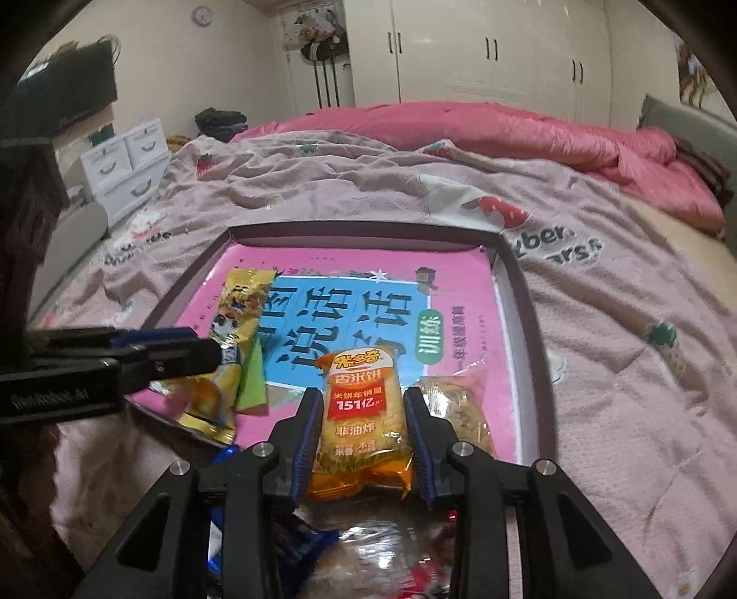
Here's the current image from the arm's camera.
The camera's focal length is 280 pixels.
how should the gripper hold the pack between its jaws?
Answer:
squeeze it gently by the sides so the contents don't get crushed.
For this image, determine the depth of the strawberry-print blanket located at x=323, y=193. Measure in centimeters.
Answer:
36.6 cm
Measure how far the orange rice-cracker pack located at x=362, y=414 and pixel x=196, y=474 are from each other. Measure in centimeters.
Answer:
7.1 cm
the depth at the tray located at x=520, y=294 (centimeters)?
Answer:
19.6 cm
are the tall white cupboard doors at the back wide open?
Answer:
no, they're closed
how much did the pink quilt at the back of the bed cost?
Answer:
can't tell from the photo
